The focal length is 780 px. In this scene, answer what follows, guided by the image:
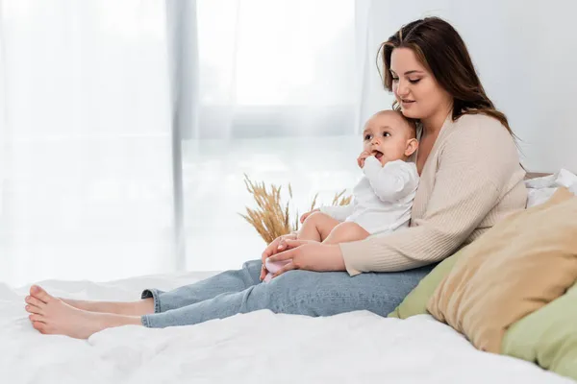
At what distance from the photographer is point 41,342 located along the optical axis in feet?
5.49

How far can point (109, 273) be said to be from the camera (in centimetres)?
360

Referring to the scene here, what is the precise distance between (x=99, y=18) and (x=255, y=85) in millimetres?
764

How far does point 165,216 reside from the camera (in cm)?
362

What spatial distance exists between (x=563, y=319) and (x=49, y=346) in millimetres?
1017

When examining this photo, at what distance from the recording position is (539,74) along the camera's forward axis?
8.51 feet

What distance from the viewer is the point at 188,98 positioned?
3619mm

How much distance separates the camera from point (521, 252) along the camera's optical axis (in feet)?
5.00

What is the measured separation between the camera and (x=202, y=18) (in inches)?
141

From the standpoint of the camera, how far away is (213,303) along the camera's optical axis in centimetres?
186

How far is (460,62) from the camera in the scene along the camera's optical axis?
211 centimetres

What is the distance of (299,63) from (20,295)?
6.31ft

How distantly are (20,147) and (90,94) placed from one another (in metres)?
0.39

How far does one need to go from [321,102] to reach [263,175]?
0.45m

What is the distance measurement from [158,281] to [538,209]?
3.80 ft

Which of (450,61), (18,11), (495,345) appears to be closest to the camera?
(495,345)

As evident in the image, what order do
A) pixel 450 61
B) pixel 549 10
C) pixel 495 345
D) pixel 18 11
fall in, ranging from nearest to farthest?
1. pixel 495 345
2. pixel 450 61
3. pixel 549 10
4. pixel 18 11

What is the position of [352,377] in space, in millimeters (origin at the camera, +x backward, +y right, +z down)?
(-1313, 108, 314)

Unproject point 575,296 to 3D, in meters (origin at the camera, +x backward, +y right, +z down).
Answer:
(-1.35, 0.50, 0.18)

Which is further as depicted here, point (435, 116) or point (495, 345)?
point (435, 116)

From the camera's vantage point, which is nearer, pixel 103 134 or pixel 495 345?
pixel 495 345

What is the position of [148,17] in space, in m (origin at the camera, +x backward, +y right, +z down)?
(-3.54, -0.63, -0.79)

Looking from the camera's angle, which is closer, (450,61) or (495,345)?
(495,345)
